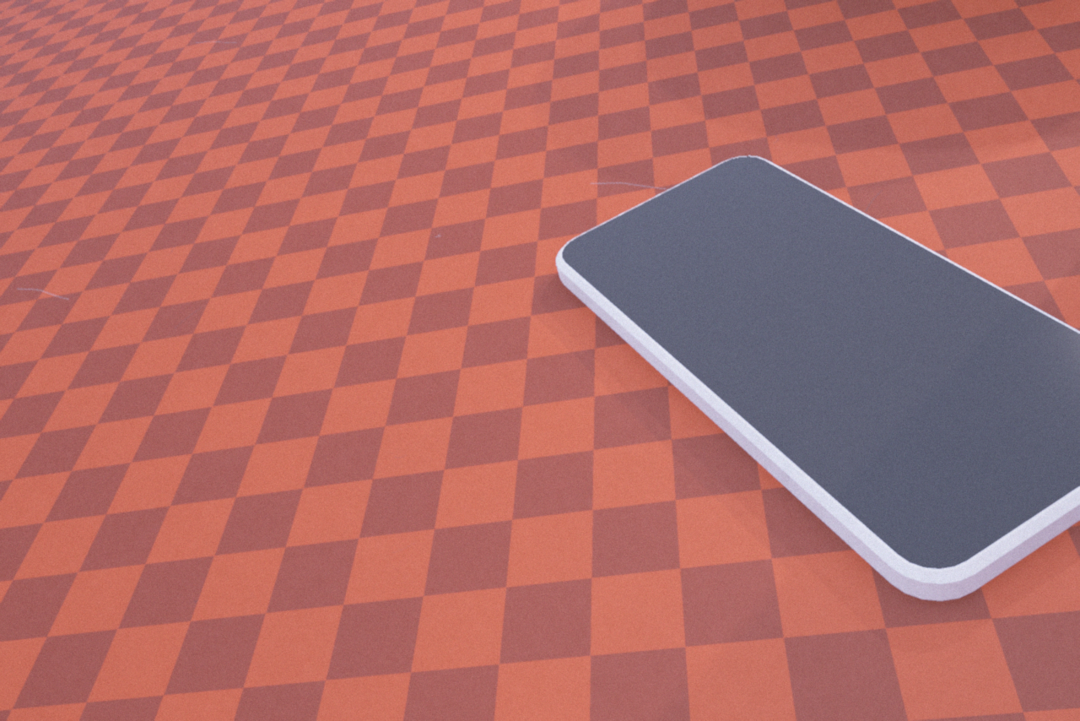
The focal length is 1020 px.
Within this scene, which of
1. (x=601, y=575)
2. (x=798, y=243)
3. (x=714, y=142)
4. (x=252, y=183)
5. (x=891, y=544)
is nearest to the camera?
(x=891, y=544)

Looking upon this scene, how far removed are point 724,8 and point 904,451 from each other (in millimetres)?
249

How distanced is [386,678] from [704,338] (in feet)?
0.342

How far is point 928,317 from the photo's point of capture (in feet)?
0.741

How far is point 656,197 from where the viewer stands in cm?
28.9

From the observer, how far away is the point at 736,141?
1.043 ft

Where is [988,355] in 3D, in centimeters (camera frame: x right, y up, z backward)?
(9.4, 0.1, -21.3)

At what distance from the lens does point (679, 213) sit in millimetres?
280

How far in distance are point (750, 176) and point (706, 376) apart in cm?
8.2

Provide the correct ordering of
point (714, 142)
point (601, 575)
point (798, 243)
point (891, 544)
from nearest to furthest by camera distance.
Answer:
point (891, 544) → point (601, 575) → point (798, 243) → point (714, 142)

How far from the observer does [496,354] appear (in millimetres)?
266

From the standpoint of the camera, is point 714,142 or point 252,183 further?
point 252,183

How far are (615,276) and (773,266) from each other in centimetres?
4.0

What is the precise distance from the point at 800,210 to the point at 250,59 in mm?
311

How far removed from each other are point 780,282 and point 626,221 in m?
0.054

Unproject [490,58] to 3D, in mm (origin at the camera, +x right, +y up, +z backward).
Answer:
(-20, 122, -412)

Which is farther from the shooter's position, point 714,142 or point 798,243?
point 714,142

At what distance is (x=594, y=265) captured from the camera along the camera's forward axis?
10.69 inches

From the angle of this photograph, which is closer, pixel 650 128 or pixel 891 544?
pixel 891 544

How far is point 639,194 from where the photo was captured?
0.308 metres

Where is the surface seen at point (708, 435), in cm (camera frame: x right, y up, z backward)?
(3.8, -1.7, -22.6)

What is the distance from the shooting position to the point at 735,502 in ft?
0.690

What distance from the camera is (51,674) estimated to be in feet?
0.721
